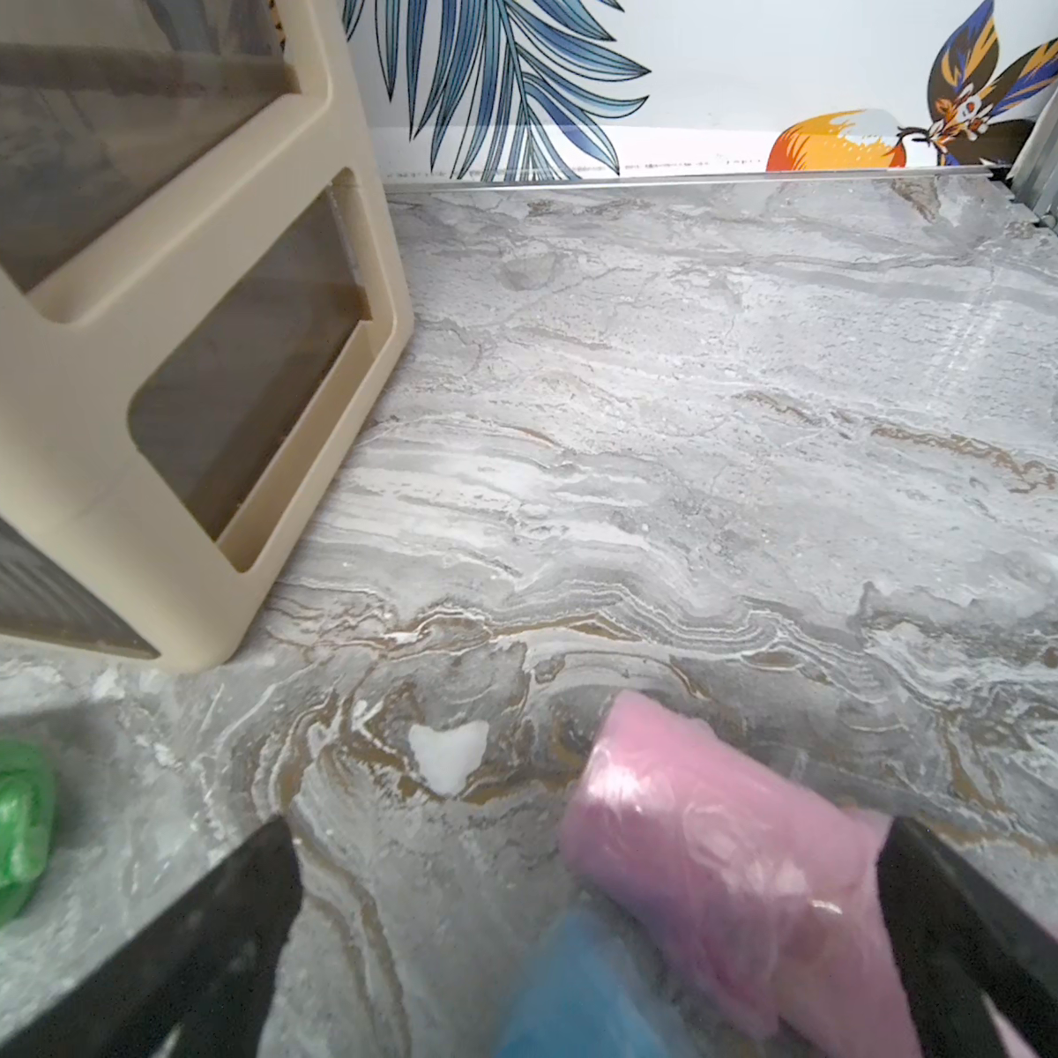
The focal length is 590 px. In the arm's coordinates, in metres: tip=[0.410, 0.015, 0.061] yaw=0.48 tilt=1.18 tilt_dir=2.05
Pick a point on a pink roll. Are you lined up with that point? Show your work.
Pink roll: pixel (741, 868)
Spot straight below the gripper: (596, 918)
Error right in the image ~ 0.028 m
Error up in the image ~ 0.004 m
Image right, in the arm's axes = (cos(yaw), sin(yaw)) = (cos(0.48), sin(0.48)) = (0.887, 0.462)
Image up, in the arm's axes = (-sin(yaw), cos(yaw)) = (-0.462, 0.887)
Move = error right * image right + error up * image up = 0.028 * (0.887, 0.462) + 0.004 * (-0.462, 0.887) = (0.023, 0.016) m
New position = tip + move = (0.410, 0.015) + (0.023, 0.016) = (0.433, 0.031) m
Length of the move = sqrt(0.023**2 + 0.016**2) = 0.028 m
Lined up (within 0.02 m)? 0.028 >= 0.02, so no
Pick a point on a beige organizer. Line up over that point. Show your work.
Beige organizer: pixel (95, 299)
Spot straight below the gripper: (596, 918)
Error right in the image ~ -0.100 m
Error up in the image ~ 0.080 m
Image right, in the arm's axes = (cos(yaw), sin(yaw)) = (cos(0.48), sin(0.48)) = (0.887, 0.462)
Image up, in the arm's axes = (-sin(yaw), cos(yaw)) = (-0.462, 0.887)
Move = error right * image right + error up * image up = -0.100 * (0.887, 0.462) + 0.080 * (-0.462, 0.887) = (-0.126, 0.025) m
New position = tip + move = (0.410, 0.015) + (-0.126, 0.025) = (0.284, 0.040) m
Length of the move = sqrt((-0.126)**2 + 0.025**2) = 0.128 m
Lined up before moving (within 0.02 m)? 0.128 >= 0.02, so no
